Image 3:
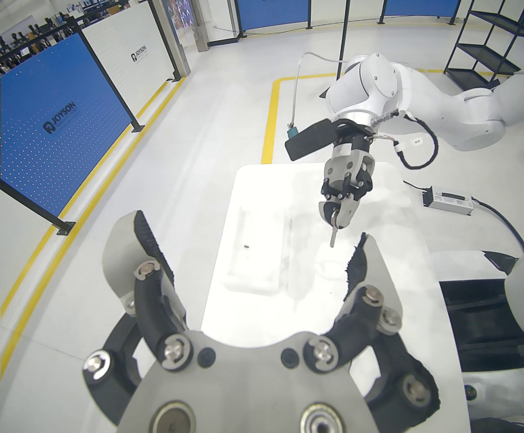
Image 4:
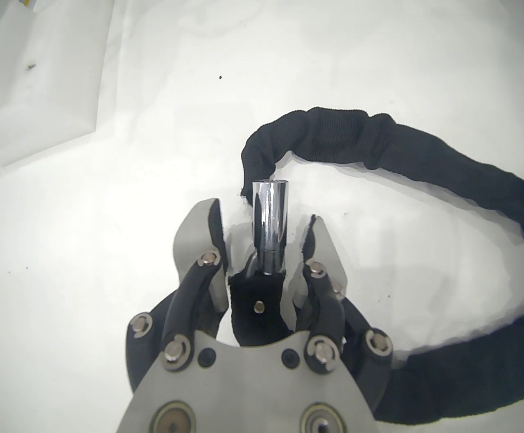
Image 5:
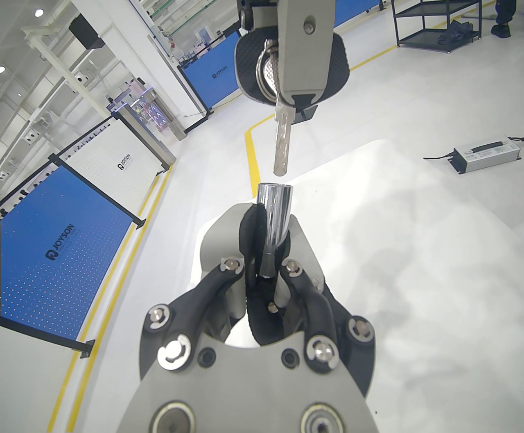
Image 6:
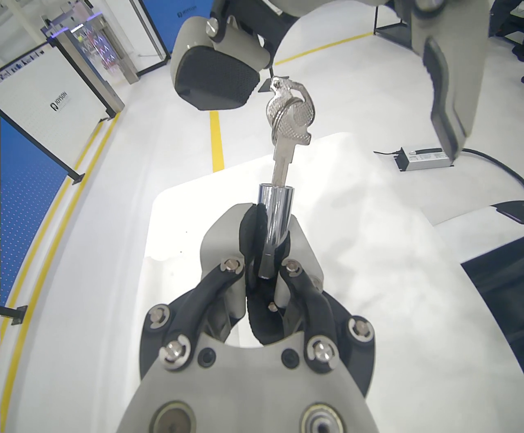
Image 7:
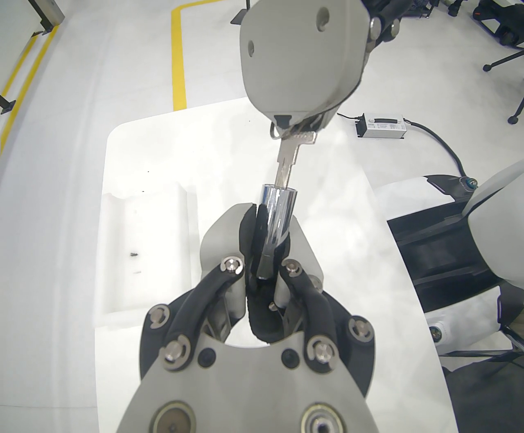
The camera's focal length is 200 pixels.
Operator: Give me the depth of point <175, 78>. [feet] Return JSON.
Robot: {"value_ft": 5.0}
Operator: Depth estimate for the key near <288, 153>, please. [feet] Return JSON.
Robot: {"value_ft": 0.3}
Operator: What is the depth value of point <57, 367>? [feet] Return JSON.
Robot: {"value_ft": 2.8}
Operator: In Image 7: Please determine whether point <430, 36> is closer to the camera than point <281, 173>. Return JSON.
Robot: {"value": false}
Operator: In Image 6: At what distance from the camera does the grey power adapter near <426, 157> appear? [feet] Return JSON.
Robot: {"value_ft": 3.4}
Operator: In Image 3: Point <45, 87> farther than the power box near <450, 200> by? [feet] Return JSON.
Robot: {"value_ft": 0.8}
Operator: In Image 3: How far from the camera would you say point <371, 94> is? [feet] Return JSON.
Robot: {"value_ft": 1.0}
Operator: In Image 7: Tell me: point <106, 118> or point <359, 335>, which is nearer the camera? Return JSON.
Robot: {"value": "point <359, 335>"}
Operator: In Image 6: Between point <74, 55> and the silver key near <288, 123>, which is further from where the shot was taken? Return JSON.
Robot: {"value": "point <74, 55>"}
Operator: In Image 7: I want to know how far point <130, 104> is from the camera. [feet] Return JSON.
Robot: {"value_ft": 4.8}
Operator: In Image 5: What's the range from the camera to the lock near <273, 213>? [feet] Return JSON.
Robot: {"value_ft": 0.4}
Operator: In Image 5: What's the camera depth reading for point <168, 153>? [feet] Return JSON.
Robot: {"value_ft": 12.3}
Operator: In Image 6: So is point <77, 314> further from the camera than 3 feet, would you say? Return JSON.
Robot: {"value": true}
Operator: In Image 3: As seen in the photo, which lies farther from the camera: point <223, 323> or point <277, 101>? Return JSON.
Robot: {"value": "point <277, 101>"}
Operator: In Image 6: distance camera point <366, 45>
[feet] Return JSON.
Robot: {"value_ft": 6.8}
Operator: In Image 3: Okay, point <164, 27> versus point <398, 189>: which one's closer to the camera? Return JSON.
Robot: {"value": "point <398, 189>"}
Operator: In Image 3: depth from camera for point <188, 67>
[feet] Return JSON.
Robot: {"value_ft": 11.1}
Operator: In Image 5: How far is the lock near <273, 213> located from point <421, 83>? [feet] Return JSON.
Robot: {"value_ft": 7.7}
